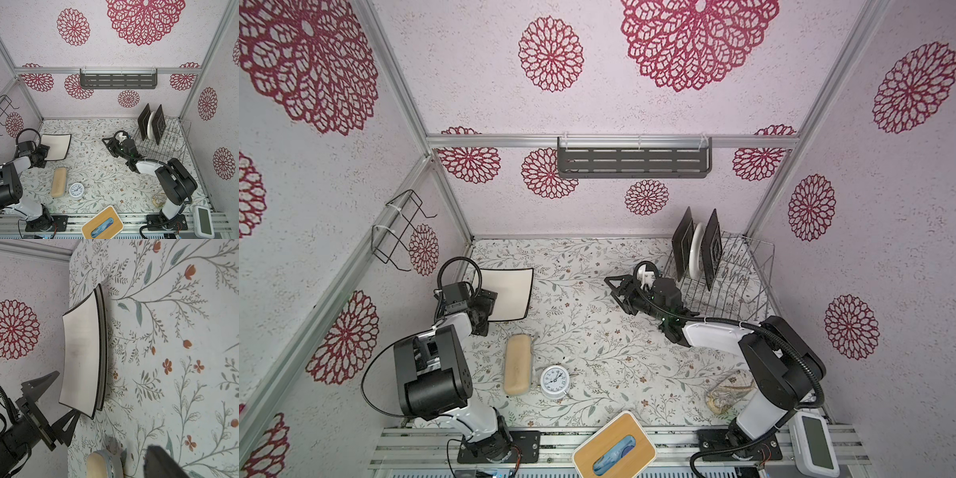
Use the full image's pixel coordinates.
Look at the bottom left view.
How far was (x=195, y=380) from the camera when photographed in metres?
0.27

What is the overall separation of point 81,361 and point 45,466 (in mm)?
342

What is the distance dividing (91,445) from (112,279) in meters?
0.31

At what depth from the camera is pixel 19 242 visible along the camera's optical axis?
619 mm

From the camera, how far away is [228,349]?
0.24 m

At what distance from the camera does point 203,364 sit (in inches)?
10.23

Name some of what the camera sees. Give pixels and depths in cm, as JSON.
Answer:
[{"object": "white squarish plate", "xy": [82, 348], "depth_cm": 49.7}]

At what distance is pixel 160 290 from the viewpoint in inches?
12.32

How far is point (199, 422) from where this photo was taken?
265 mm

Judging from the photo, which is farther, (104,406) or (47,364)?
(47,364)

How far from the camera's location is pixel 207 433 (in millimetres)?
258

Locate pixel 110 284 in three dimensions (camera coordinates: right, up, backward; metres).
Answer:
(-0.018, 0.130, -0.429)

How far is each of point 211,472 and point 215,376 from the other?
84 millimetres

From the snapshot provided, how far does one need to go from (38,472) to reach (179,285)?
1.960 ft

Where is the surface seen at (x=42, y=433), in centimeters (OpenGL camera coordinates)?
(-14.7, -13.2, -43.2)

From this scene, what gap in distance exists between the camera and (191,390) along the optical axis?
10.74 inches

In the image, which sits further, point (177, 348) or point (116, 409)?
point (116, 409)
